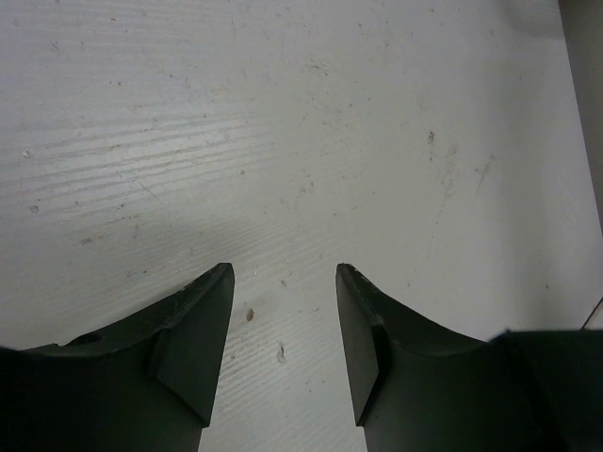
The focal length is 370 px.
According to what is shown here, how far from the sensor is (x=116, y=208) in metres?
0.15

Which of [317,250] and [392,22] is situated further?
[392,22]

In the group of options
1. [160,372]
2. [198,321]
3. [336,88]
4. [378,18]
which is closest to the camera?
[160,372]

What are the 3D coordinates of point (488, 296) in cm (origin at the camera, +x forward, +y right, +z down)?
(31.8, 16.9, 5.7)

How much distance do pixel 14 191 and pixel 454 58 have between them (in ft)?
1.08

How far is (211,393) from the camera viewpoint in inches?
4.69

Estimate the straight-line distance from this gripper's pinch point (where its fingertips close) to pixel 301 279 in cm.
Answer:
5.0

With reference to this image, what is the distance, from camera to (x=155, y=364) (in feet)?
0.24

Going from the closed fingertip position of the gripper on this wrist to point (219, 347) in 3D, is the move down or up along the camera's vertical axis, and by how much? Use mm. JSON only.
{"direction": "down", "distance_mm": 25}

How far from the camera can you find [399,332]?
78mm

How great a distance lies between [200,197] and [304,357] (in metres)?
0.10

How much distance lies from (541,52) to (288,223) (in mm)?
443

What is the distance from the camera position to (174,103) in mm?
164

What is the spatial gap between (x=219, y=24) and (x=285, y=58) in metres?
0.04

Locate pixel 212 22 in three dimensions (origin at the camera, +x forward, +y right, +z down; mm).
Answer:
(178, -40, -102)

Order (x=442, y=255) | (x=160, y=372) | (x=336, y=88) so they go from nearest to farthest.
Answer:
(x=160, y=372), (x=336, y=88), (x=442, y=255)

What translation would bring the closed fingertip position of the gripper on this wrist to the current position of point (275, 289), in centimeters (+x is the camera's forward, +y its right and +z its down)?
(3.9, -0.5, 1.3)

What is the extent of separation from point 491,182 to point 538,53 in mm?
221

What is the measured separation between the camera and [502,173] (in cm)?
35.2

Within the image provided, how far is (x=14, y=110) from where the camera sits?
0.422 feet

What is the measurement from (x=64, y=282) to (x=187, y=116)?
0.09 m

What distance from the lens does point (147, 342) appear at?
0.240 feet

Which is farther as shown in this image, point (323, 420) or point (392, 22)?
point (392, 22)

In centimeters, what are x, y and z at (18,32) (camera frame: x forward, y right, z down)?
(13.1, -9.9, -7.2)

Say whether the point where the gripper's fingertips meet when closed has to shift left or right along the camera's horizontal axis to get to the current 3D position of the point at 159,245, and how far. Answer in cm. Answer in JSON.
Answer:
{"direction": "left", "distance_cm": 5.2}

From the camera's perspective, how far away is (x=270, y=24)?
19.9 centimetres

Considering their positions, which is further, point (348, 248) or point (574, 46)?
point (574, 46)
